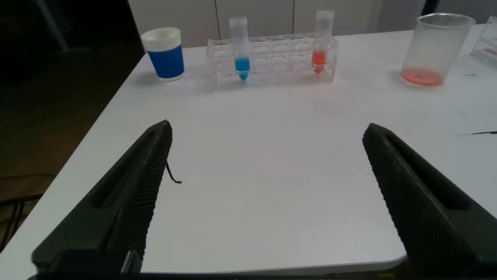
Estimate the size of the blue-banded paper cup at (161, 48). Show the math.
True size ≈ 10.7 cm
Edge pixels: (159, 28), (165, 80)
Size in pixels = √((165 - 159)² + (80 - 28)²) = 52 px
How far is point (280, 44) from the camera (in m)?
0.475
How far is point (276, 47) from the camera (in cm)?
46.5
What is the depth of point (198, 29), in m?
1.301
